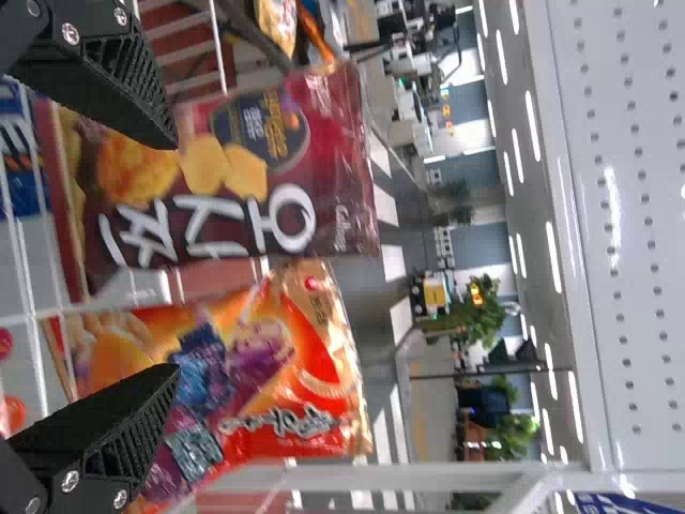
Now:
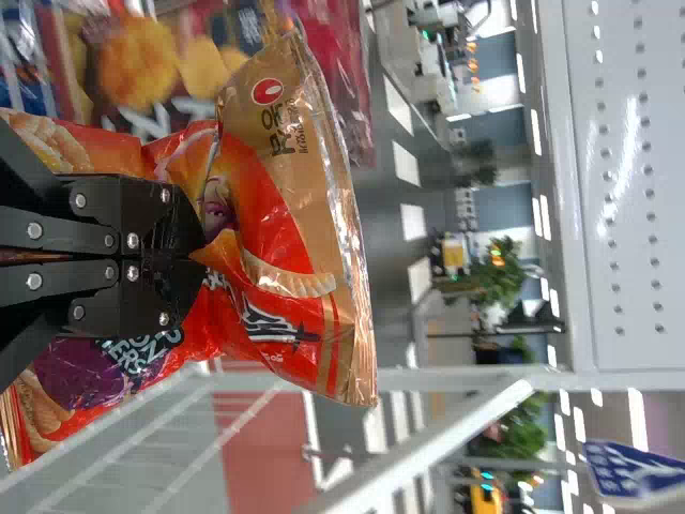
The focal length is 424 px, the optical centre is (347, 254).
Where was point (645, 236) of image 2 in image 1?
[656, 332]
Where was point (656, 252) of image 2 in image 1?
[668, 348]
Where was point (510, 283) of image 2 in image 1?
[490, 321]
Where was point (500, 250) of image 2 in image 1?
[479, 288]
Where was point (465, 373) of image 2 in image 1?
[479, 471]
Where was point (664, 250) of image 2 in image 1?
[675, 346]
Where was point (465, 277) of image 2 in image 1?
[445, 316]
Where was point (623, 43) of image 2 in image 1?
[622, 146]
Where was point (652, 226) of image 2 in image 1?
[662, 322]
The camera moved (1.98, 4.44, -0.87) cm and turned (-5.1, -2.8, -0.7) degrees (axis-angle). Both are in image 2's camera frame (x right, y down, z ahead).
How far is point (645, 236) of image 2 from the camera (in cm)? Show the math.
Match in image 1: (656, 332)
Lens distortion: small
Without the rotation = (656, 332) rotated by (5.1, 2.8, 0.7) degrees = (684, 300)
Disparity in y = 300 - 236 = 64 px
Pixels from centre = 300 - 254 = 46 px
Depth = (focal length * move down - pixels from centre * move ahead) / disparity = (424 * 4.44 - 46 * (-0.87)) / 64 = (1882.56 - (-40.02)) / 64 = 1922.58 / 64 = 30.0 cm
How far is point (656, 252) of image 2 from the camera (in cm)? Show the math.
Match in image 1: (668, 348)
Lens distortion: small
Without the rotation = (668, 348) rotated by (5.1, 2.8, 0.7) degrees = (695, 316)
Disparity in y = 316 - 252 = 64 px
Pixels from centre = 316 - 254 = 62 px
Depth = (focal length * move down - pixels from centre * move ahead) / disparity = (424 * 4.44 - 62 * (-0.87)) / 64 = (1882.56 - (-53.94)) / 64 = 1936.5 / 64 = 30.3 cm
